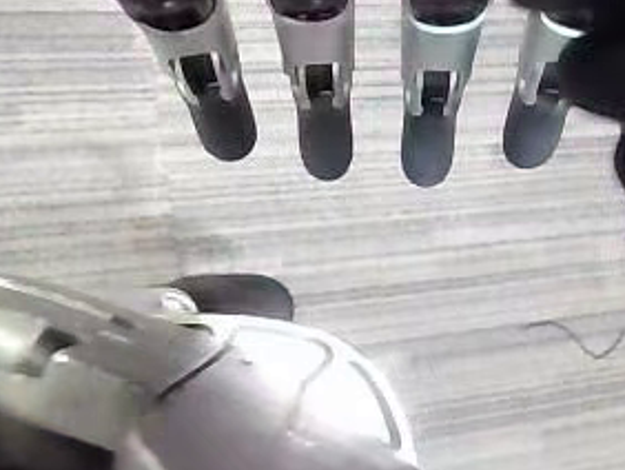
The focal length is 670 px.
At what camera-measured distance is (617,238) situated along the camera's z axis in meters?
0.69

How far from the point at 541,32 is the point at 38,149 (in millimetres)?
565

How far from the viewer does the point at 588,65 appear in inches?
2.70

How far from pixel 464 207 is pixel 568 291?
0.462ft

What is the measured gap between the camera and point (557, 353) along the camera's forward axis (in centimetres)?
65.6

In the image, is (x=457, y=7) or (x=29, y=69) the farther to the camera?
(x=29, y=69)

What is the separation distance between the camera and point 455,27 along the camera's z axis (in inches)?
5.57

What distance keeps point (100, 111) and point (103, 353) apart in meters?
0.54

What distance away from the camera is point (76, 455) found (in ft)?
0.34

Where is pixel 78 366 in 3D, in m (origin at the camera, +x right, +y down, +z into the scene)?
(-0.041, 0.024, 0.123)

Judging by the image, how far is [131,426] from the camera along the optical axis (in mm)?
104

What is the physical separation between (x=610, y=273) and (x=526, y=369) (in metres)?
0.14

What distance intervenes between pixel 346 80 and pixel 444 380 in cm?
51.4

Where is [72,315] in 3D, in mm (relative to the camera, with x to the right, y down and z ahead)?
(-48, 17, 143)

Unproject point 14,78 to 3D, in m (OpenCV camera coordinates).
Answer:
(-0.245, -0.126, 0.627)

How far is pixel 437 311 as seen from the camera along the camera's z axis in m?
0.65

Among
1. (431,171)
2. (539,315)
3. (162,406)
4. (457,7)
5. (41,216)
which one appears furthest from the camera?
(539,315)

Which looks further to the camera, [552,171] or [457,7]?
[552,171]

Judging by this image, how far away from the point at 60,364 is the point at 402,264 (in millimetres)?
542

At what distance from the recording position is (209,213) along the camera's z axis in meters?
0.63

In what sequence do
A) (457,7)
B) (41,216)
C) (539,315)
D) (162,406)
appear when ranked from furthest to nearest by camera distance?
(539,315), (41,216), (457,7), (162,406)

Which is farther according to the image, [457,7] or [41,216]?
[41,216]

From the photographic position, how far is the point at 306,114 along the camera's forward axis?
180mm
